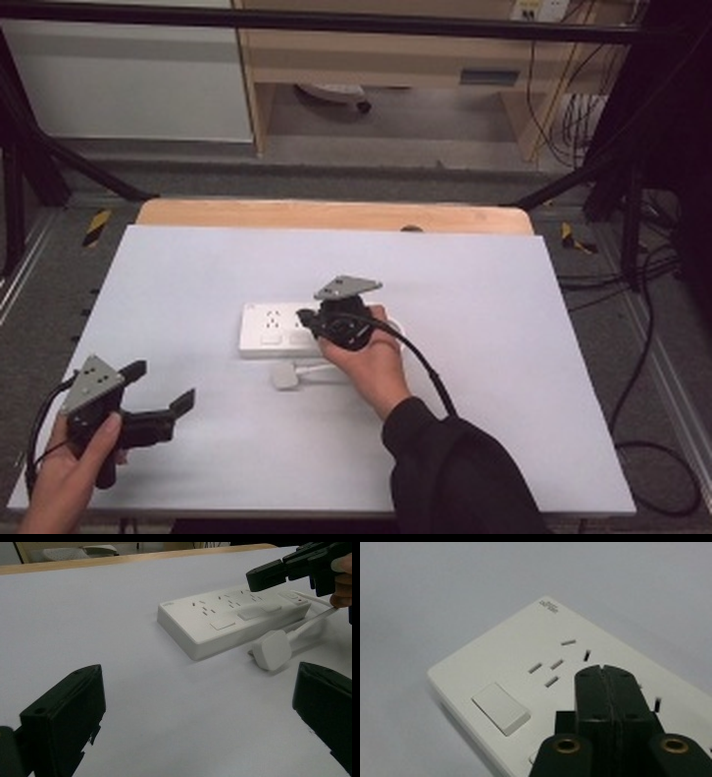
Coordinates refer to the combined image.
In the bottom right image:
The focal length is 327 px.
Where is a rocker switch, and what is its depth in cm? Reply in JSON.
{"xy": [500, 710], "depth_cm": 14.7}
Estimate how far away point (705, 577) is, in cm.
23.8
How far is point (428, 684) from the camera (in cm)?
19.5
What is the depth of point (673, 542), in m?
0.27
